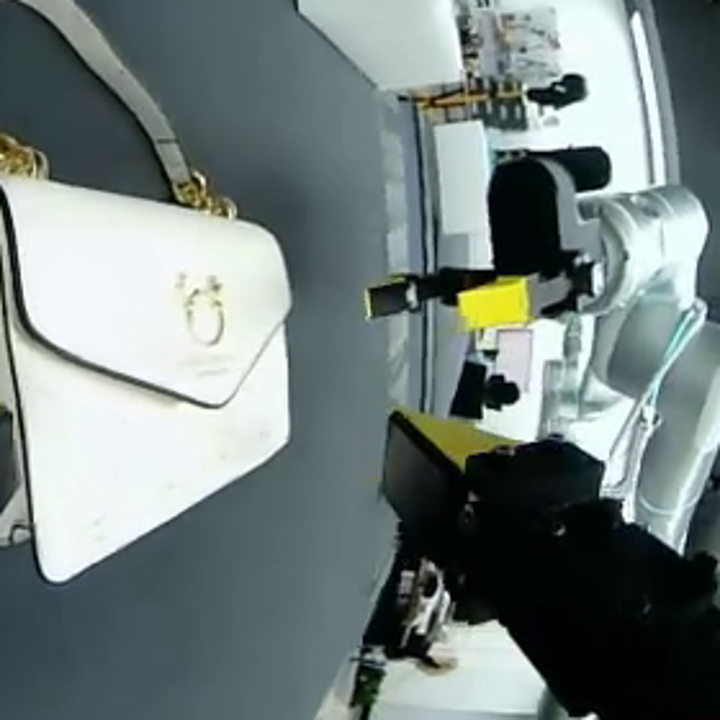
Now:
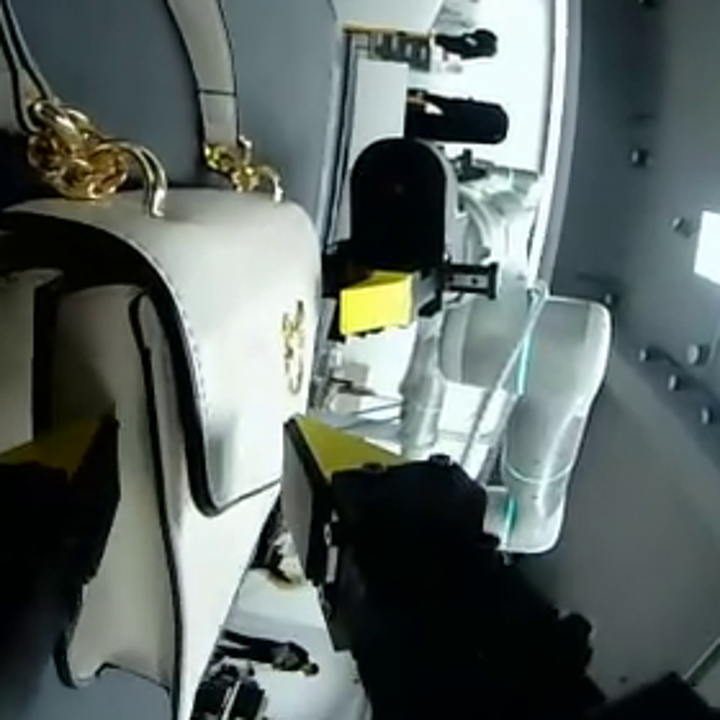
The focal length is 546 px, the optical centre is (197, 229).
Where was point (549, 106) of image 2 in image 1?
[648, 135]
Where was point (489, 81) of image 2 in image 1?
[587, 124]
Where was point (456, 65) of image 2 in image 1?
[552, 117]
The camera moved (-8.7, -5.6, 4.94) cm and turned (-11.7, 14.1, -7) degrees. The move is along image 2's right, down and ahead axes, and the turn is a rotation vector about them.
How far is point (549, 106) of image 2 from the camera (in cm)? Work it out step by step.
In image 1: (648, 135)
Lens distortion: too large to triangulate
Depth ≈ 454.5 cm
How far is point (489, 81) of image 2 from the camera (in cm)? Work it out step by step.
In image 1: (587, 124)
Lens distortion: too large to triangulate
Depth ≈ 468.9 cm
